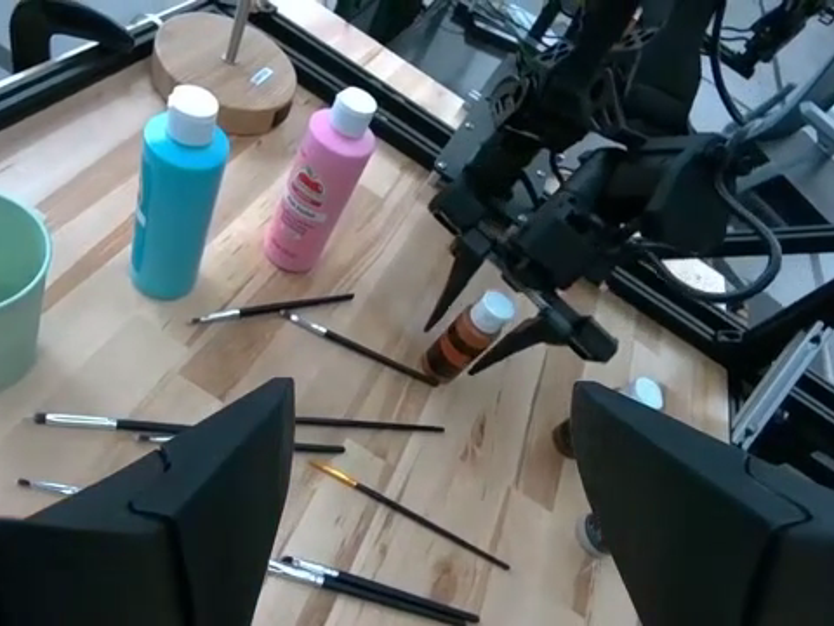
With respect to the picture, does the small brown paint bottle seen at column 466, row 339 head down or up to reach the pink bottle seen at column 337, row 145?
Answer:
up
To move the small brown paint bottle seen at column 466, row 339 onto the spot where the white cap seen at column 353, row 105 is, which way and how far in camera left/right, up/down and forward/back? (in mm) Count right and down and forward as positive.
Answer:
[-85, -160, -62]
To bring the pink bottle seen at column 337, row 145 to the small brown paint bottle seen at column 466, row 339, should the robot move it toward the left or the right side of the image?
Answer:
right
